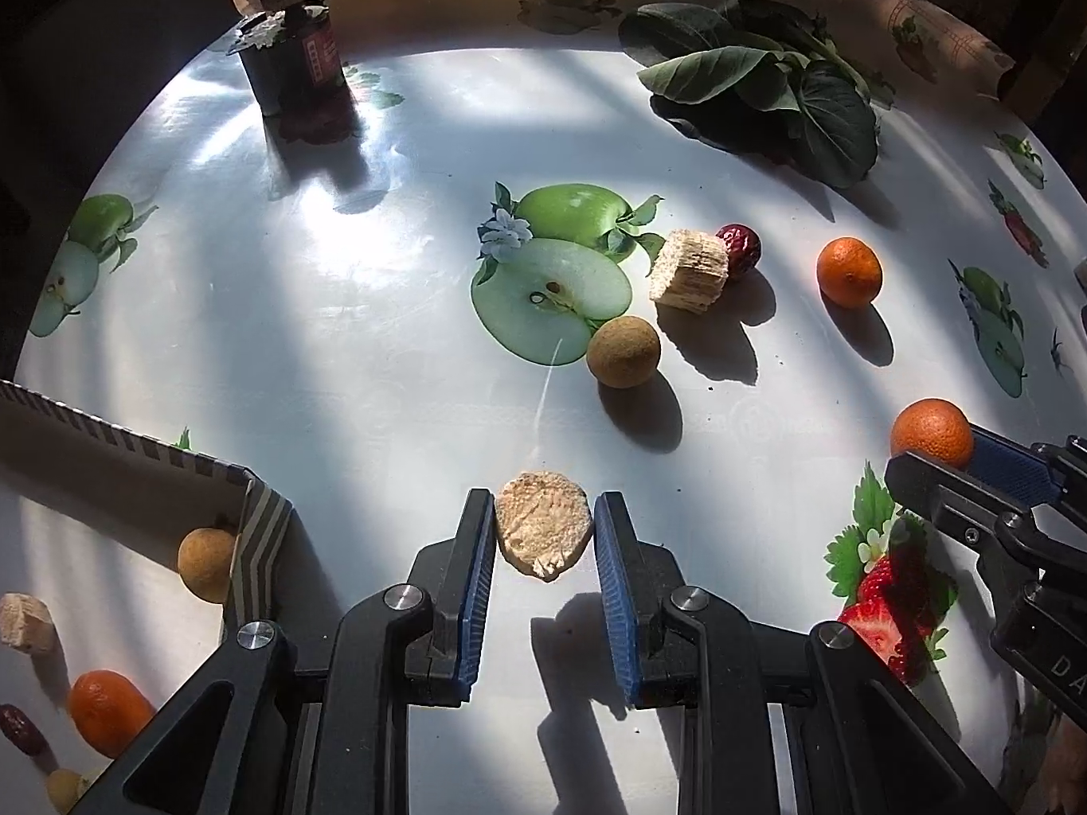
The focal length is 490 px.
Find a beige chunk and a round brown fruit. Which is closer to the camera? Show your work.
Beige chunk: at (541, 508), depth ≈ 11.5 cm
Round brown fruit: at (621, 357), depth ≈ 15.5 cm
Depths: 11.5 < 15.5
Answer: beige chunk
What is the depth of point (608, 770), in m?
0.120
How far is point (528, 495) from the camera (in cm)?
11.6
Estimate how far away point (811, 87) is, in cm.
22.9
